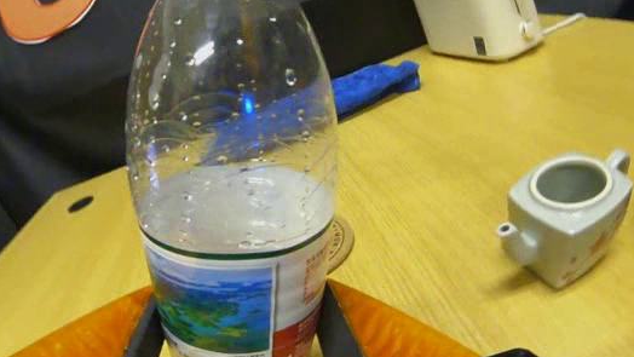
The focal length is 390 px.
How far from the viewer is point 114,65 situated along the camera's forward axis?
0.576m

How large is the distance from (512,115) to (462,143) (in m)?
0.078

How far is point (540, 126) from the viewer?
1.106ft

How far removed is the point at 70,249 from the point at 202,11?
45.1cm

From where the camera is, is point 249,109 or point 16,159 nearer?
point 249,109

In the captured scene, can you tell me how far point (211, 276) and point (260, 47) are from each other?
0.225 feet

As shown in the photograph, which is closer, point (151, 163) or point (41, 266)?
point (151, 163)

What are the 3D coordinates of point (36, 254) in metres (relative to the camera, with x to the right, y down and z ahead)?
(-0.365, 0.133, 0.406)

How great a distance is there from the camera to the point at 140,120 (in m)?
0.089

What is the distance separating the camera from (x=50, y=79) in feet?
1.828

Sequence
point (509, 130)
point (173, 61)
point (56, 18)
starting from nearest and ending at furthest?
point (173, 61), point (509, 130), point (56, 18)

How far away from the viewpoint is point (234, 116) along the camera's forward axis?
3.42 inches

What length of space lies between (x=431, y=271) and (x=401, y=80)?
36.3 centimetres

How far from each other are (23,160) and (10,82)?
188 millimetres

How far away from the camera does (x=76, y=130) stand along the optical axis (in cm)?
61.7

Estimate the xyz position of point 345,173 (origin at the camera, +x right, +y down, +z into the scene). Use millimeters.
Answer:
(29, -5, 381)

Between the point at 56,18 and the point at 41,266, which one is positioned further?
the point at 56,18

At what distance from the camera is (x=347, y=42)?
0.619 metres

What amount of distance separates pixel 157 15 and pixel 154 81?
0.022m

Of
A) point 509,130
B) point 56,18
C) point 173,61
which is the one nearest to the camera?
point 173,61

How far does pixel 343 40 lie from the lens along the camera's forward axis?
61.5 centimetres

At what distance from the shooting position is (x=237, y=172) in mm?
91

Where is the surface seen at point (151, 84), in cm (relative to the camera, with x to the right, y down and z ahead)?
(-4.1, -2.6, 8.6)
